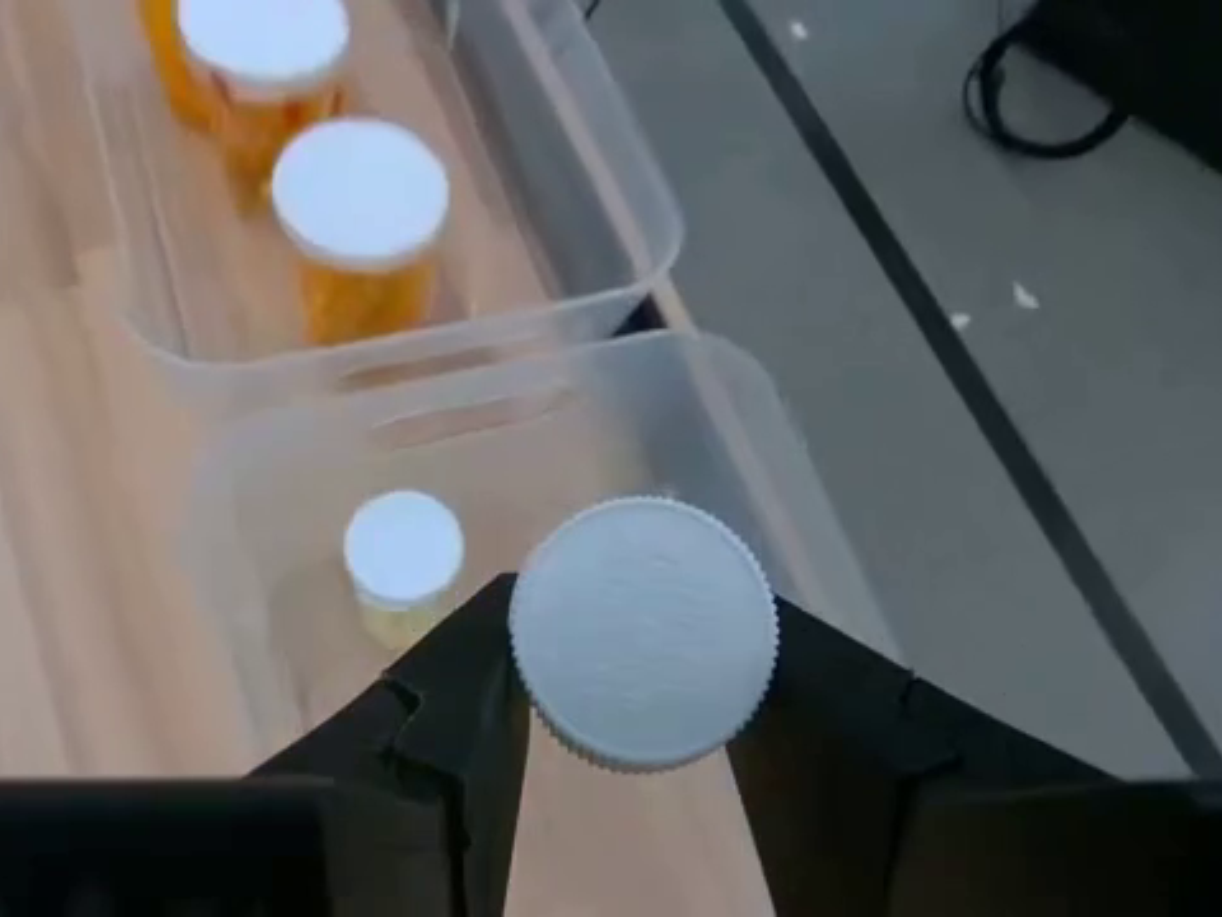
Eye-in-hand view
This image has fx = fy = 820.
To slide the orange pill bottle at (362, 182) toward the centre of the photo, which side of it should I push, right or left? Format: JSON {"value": "left"}
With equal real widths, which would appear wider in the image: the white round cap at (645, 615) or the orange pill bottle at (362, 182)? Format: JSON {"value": "the white round cap"}
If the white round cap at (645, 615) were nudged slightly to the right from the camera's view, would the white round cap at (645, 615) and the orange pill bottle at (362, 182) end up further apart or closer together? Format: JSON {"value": "further apart"}
